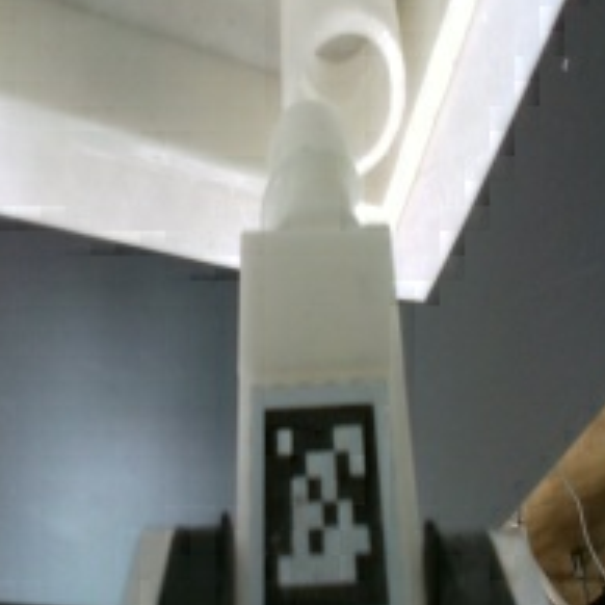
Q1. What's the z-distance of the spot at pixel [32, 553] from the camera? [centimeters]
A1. Approximately 32.3 cm

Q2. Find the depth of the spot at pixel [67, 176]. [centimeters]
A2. Approximately 13.5 cm

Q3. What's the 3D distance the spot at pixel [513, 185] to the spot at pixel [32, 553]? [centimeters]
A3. Approximately 31.3 cm

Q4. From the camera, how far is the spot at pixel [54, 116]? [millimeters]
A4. Approximately 126 mm

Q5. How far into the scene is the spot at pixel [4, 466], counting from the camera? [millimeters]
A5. Approximately 267 mm

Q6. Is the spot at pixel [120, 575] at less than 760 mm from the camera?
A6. Yes

